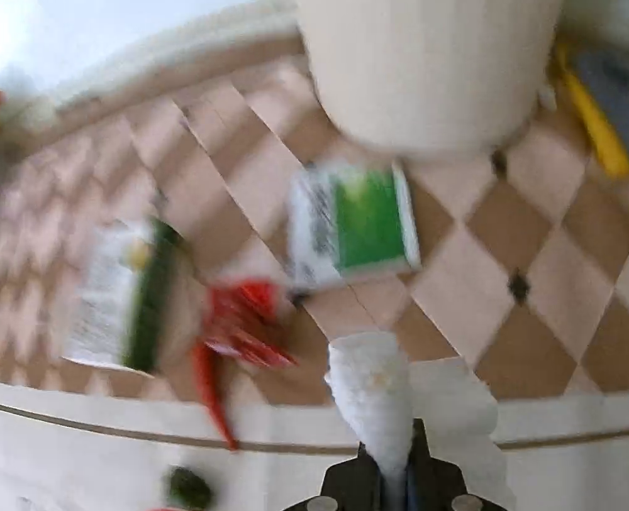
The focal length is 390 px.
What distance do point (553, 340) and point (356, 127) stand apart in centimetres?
17.1

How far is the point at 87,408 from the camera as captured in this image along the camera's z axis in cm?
22.0

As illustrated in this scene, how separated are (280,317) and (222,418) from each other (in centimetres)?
6.5

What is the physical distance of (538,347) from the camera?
164 millimetres

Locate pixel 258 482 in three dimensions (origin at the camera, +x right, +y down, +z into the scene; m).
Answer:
(-0.034, 0.115, 0.172)

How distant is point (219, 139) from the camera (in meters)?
0.286

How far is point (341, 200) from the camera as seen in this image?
227 mm

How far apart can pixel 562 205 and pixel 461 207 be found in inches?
2.53

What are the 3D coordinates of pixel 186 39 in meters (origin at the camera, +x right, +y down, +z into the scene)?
(-0.138, -0.224, 0.330)

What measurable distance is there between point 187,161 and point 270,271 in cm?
13.0

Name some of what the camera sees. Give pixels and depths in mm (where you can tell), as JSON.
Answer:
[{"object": "crumpled white paper tissue", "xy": [370, 393]}, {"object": "tall cream cylindrical bin", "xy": [423, 21], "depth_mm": 146}]

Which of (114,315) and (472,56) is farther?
(114,315)

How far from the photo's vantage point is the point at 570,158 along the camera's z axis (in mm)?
205

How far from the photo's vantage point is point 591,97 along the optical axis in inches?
7.94

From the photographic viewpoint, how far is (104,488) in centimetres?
19.3

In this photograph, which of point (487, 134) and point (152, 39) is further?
point (152, 39)

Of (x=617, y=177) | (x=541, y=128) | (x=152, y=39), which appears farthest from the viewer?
(x=152, y=39)

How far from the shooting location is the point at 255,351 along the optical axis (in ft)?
0.640
